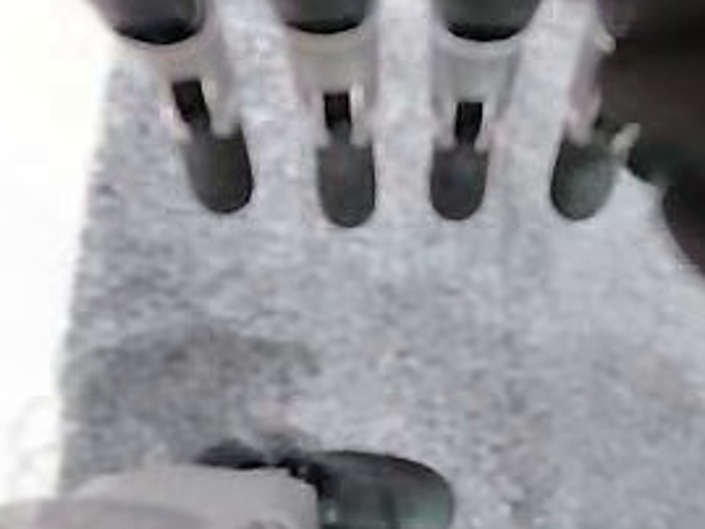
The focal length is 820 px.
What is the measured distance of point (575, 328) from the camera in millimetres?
642

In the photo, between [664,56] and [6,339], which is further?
[6,339]

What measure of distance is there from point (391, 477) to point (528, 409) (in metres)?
0.12

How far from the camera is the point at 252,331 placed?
0.62 metres

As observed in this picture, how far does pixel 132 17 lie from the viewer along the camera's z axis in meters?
0.11

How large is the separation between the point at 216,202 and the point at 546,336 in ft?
1.62

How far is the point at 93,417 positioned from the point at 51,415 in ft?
0.10

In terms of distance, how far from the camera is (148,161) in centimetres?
64.5

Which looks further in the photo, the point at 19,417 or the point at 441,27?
the point at 19,417

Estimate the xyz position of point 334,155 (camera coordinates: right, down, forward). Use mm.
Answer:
(-3, -21, 169)

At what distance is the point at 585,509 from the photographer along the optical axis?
2.003 ft

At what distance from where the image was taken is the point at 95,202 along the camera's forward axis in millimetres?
635

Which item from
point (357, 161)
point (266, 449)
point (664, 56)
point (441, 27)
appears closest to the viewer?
point (664, 56)

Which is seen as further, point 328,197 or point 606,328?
point 606,328

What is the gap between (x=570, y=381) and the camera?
63.2 cm

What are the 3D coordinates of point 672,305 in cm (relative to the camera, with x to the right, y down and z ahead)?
(26.3, 3.4, 65.4)

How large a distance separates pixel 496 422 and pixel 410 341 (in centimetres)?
9.4

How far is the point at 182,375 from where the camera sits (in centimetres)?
60.9

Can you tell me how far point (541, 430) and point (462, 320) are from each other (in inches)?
4.23

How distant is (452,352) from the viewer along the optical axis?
0.63 metres

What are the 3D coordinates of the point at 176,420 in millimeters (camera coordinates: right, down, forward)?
(-130, 117, 602)

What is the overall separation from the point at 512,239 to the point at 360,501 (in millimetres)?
241

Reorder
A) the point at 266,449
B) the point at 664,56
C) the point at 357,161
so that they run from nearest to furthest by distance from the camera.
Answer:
the point at 664,56 < the point at 357,161 < the point at 266,449
